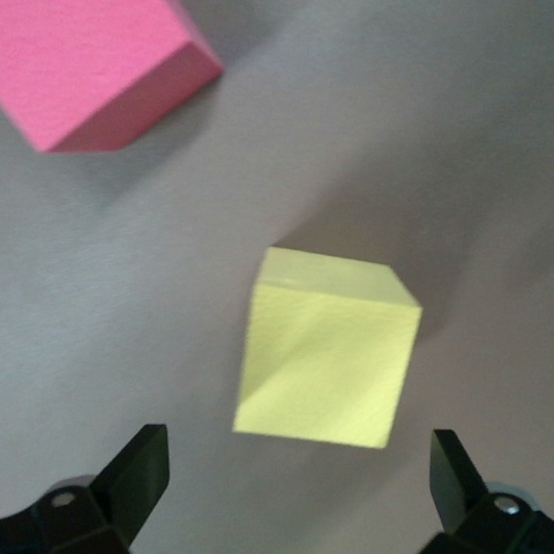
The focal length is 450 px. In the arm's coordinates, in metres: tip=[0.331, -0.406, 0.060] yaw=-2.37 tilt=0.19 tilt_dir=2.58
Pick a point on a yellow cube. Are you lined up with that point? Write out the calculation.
Yellow cube: at (324, 350)
Spot straight below the gripper: (300, 440)
Error right in the image ≈ 0.010 m
Error up in the image ≈ 0.036 m
Image right, in the arm's axes = (cos(yaw), sin(yaw)) = (cos(-2.37), sin(-2.37)) = (-0.717, -0.697)
Image up, in the arm's axes = (-sin(yaw), cos(yaw)) = (0.697, -0.717)
Move = error right * image right + error up * image up = 0.010 * (-0.717, -0.697) + 0.036 * (0.697, -0.717) = (0.018, -0.033) m
New position = tip + move = (0.331, -0.406) + (0.018, -0.033) = (0.349, -0.439) m
Length of the move = sqrt(0.018^2 + (-0.033)^2) = 0.038 m
Lined up (within 0.02 m)? 0.038 >= 0.02, so no
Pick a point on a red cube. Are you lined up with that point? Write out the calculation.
Red cube: at (76, 69)
Spot straight below the gripper: (300, 440)
Error right in the image ≈ -0.061 m
Error up in the image ≈ 0.131 m
Image right, in the arm's axes = (cos(yaw), sin(yaw)) = (cos(-2.37), sin(-2.37)) = (-0.717, -0.697)
Image up, in the arm's axes = (-sin(yaw), cos(yaw)) = (0.697, -0.717)
Move = error right * image right + error up * image up = -0.061 * (-0.717, -0.697) + 0.131 * (0.697, -0.717) = (0.135, -0.051) m
New position = tip + move = (0.331, -0.406) + (0.135, -0.051) = (0.466, -0.457) m
Length of the move = sqrt(0.135^2 + (-0.051)^2) = 0.144 m
Lined up (within 0.02 m)? 0.144 >= 0.02, so no
